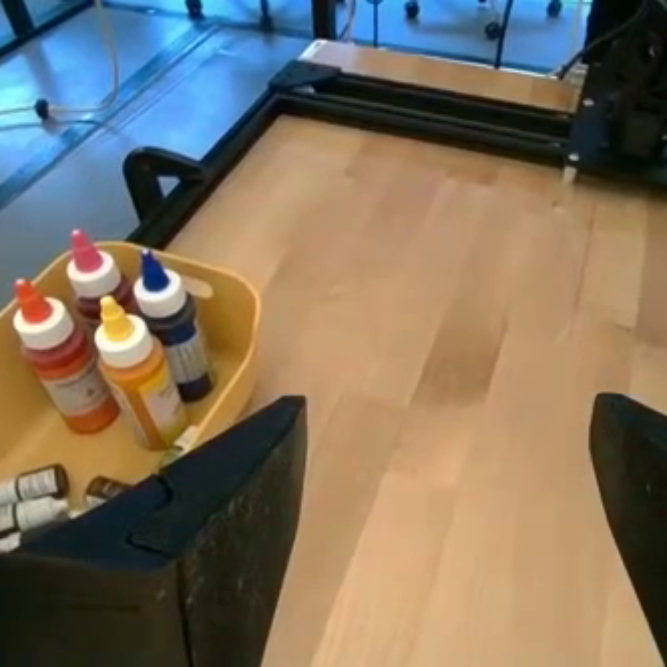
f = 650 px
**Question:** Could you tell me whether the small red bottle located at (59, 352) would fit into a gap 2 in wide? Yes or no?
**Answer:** Yes.

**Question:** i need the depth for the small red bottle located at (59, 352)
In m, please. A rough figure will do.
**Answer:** 0.37

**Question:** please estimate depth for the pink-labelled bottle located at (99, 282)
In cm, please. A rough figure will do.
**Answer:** 38

